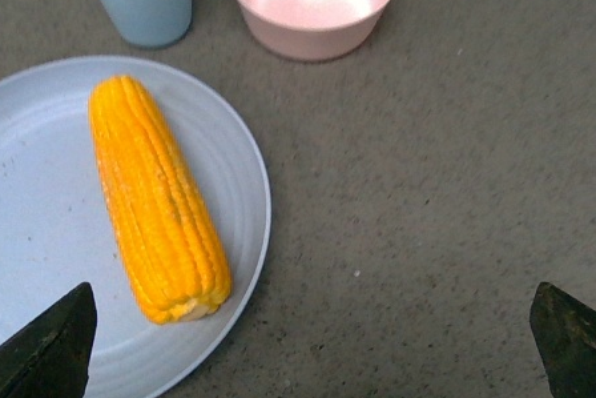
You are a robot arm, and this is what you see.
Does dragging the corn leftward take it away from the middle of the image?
Yes
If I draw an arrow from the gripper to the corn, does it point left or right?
Left
